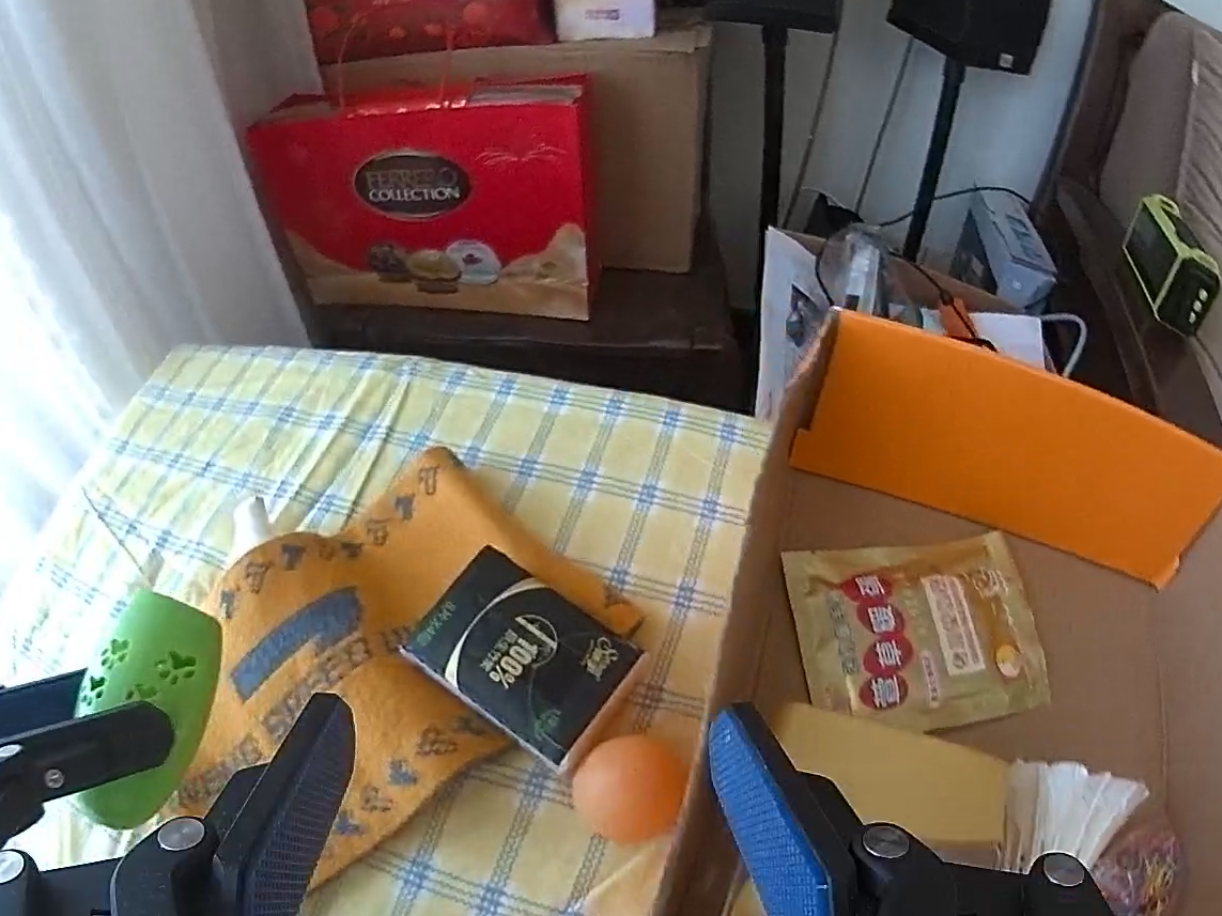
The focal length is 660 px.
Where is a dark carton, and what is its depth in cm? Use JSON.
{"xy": [537, 669], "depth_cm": 21.8}
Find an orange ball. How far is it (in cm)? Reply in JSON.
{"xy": [630, 787], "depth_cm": 19.6}
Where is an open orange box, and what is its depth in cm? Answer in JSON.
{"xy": [1007, 434], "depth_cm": 22.2}
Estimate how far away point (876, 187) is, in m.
0.75
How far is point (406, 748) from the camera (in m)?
0.21
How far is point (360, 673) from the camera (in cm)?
22.8
